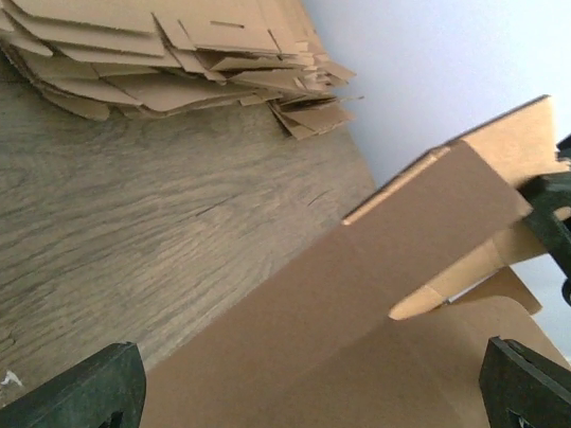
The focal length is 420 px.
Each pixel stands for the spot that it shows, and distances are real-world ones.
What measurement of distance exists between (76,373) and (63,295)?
0.227 metres

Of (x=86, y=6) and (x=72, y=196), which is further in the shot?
(x=86, y=6)

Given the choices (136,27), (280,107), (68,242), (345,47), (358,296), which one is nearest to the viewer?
(358,296)

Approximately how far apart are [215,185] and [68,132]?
143mm

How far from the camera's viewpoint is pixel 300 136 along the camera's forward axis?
0.562 m

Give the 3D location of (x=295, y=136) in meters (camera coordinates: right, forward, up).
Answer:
(0.013, 0.559, 0.104)

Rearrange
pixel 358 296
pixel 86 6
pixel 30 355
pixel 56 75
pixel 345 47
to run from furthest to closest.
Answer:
pixel 345 47, pixel 86 6, pixel 56 75, pixel 30 355, pixel 358 296

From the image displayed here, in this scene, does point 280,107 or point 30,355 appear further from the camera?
point 280,107

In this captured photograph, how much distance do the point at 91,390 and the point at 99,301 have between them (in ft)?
0.774

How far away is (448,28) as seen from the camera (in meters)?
0.658

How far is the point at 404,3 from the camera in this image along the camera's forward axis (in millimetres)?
679

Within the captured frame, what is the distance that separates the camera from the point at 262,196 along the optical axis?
47.9cm

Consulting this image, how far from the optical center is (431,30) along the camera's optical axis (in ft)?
2.202

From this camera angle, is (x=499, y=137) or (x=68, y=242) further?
(x=68, y=242)

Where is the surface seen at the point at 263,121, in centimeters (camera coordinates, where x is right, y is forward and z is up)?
(-2.8, 53.6, 11.9)

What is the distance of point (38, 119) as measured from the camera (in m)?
0.311

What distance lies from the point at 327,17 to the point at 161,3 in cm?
42.3

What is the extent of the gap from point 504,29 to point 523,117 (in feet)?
2.098

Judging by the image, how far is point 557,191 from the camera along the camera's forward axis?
13.0cm

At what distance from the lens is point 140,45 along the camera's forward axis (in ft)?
1.200

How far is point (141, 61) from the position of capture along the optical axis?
35.8 cm

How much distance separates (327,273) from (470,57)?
0.669m

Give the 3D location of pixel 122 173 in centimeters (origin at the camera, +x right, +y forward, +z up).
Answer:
(-13.3, 34.8, 3.3)
